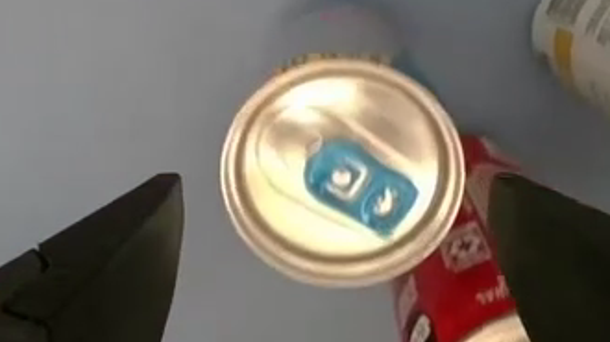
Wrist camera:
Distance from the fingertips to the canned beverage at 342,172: 2.2 centimeters.
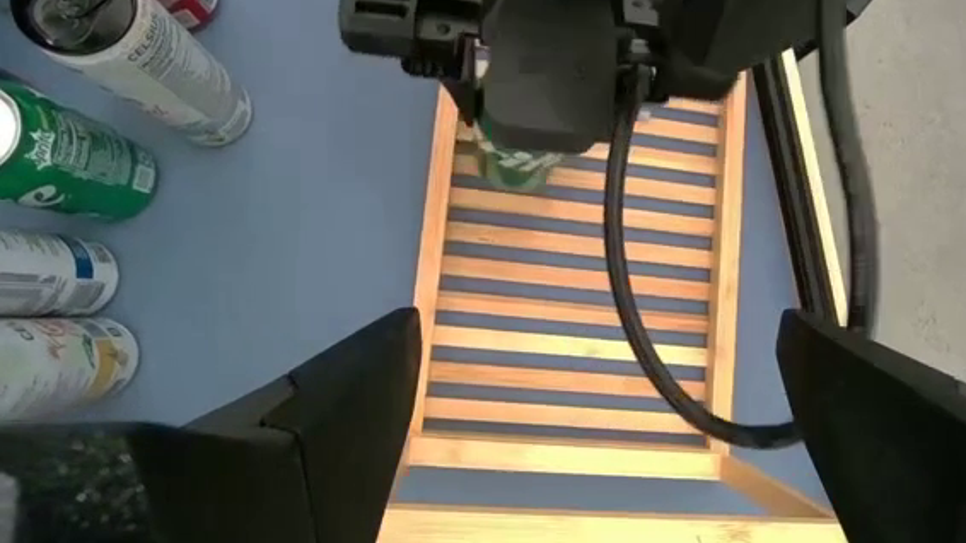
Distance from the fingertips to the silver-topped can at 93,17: 31.7 centimeters.
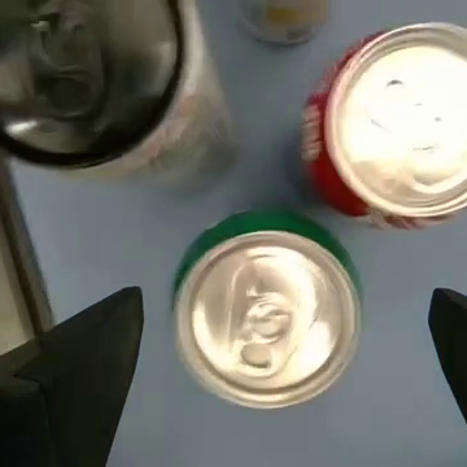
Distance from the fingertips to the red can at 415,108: 6.6 centimeters.
